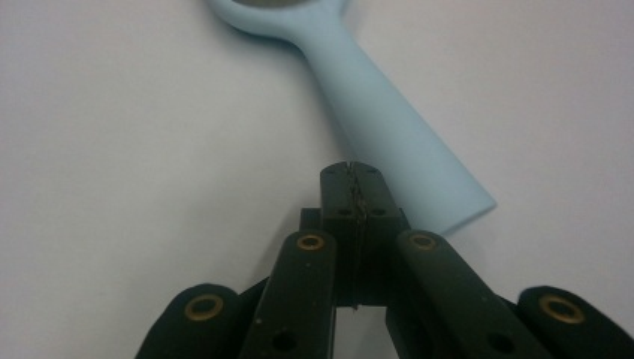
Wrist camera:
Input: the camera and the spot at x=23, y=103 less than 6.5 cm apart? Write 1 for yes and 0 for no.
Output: 0
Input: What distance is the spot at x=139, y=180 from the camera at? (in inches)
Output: 5.2 in
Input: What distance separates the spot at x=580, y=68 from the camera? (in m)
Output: 0.147 m
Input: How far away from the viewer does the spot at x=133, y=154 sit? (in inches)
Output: 5.4 in
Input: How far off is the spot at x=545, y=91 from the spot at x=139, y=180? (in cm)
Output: 17.8 cm
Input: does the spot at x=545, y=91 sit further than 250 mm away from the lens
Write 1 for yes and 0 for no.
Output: 0
